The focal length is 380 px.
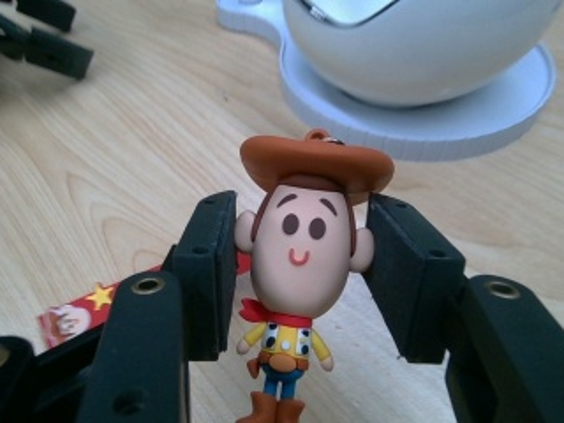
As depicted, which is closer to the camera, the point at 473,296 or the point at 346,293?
the point at 473,296

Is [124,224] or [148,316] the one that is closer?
[148,316]

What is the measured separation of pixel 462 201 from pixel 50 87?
0.287 metres

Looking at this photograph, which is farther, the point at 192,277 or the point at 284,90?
the point at 284,90

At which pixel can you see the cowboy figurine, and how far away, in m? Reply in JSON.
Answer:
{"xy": [298, 265], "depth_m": 0.089}

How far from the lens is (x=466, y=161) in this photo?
0.687 feet

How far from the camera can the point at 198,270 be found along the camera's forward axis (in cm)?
7.3

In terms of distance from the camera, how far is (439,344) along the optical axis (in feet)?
0.261

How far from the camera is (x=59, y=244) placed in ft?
0.623

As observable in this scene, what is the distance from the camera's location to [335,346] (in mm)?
153

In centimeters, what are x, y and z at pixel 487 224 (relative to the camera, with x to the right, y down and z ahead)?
(9.7, 0.6, 18.4)

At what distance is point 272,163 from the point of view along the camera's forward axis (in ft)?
0.311

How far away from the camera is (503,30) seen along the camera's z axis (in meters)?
0.156

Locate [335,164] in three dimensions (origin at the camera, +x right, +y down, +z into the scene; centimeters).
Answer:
(1.3, -1.1, 9.2)

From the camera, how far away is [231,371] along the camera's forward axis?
0.150 m

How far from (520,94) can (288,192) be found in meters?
0.192

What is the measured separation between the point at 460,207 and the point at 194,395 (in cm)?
14.9

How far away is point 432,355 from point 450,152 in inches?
5.94
